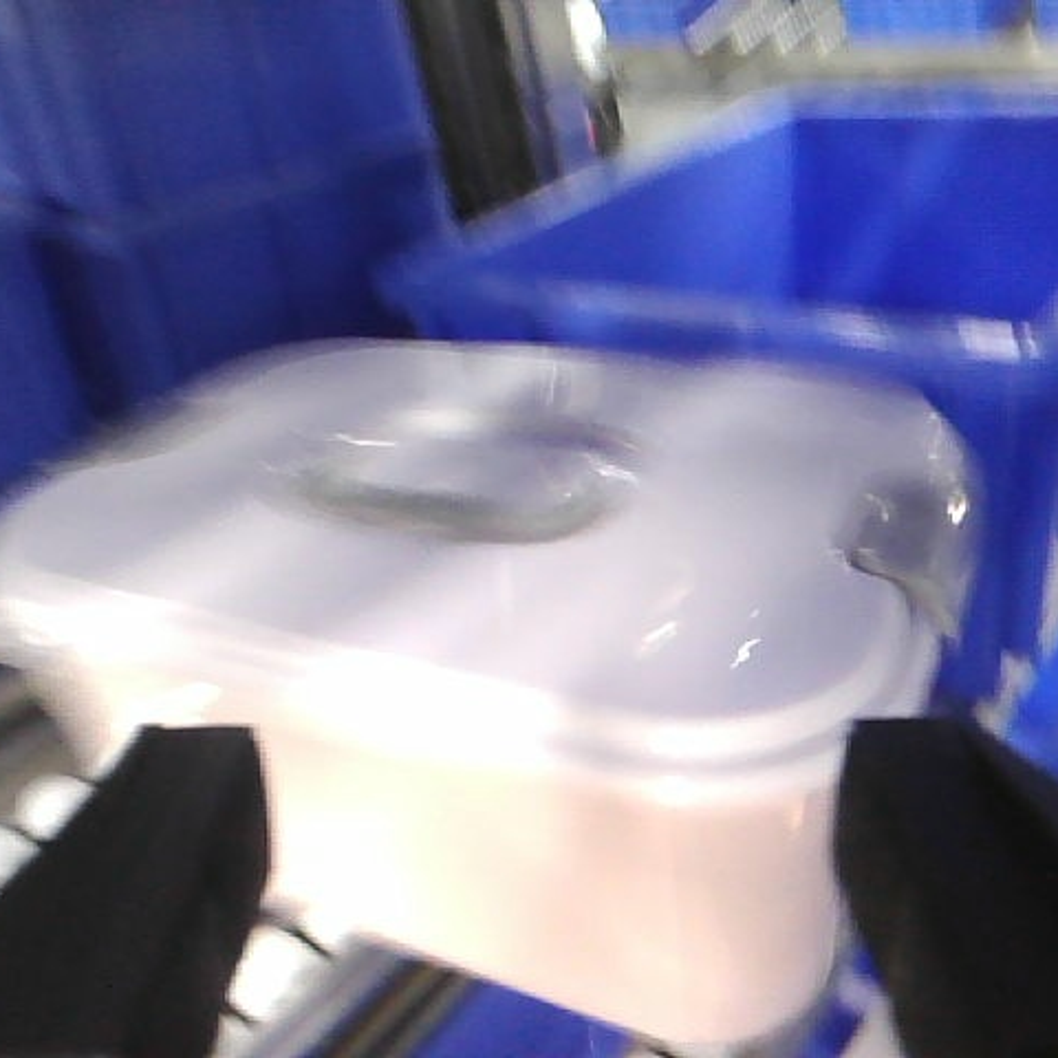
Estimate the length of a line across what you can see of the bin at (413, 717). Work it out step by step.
True span ≈ 24.0 cm
Endpoints: (347, 939), (525, 346)
Span in the image = sqrt((525 - 347)^2 + (939 - 346)^2) = 619 px
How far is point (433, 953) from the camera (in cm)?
36.1
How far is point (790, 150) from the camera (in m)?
0.818
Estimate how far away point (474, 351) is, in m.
0.467
